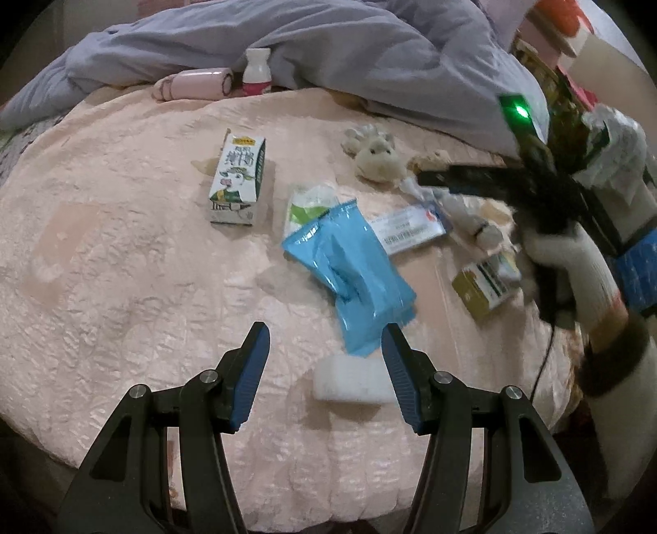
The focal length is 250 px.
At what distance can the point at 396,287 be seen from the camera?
20.1 cm

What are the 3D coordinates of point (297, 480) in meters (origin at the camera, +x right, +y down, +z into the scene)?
(-0.019, 0.146, 0.127)

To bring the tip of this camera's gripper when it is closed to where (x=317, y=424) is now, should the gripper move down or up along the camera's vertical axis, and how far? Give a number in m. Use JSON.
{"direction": "down", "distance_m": 0.075}

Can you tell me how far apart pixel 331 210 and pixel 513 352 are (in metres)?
0.238

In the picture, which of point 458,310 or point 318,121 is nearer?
point 458,310

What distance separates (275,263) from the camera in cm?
22.2

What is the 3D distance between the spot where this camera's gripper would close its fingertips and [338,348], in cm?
6.8

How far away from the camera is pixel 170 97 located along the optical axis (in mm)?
313

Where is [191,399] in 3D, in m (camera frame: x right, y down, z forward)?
(-0.042, 0.041, 0.064)

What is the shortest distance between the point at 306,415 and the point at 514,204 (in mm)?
228

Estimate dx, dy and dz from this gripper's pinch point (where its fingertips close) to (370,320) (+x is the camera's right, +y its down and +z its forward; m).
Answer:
(0.035, 0.005, 0.056)

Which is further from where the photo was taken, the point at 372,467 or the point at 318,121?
the point at 318,121

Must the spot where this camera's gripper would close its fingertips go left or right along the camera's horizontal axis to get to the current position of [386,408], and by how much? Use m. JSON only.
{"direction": "right", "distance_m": 0.046}

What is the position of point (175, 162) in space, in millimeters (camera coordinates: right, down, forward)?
(-188, -132, 256)

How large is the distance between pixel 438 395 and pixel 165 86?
54.1 centimetres

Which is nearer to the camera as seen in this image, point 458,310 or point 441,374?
point 441,374

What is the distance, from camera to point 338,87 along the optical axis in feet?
1.083

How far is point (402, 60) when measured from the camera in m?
0.264

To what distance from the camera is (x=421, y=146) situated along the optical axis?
349 mm

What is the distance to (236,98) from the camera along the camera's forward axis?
309 mm

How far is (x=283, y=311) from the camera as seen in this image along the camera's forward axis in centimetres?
20.0

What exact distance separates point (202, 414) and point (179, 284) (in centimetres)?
16.2

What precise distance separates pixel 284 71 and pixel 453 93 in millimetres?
275

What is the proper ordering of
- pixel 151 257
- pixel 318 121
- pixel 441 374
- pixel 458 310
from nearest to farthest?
pixel 441 374, pixel 151 257, pixel 458 310, pixel 318 121

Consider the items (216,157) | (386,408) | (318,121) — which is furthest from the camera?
(318,121)

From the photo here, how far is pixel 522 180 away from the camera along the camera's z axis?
13.9 cm

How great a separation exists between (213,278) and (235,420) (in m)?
0.156
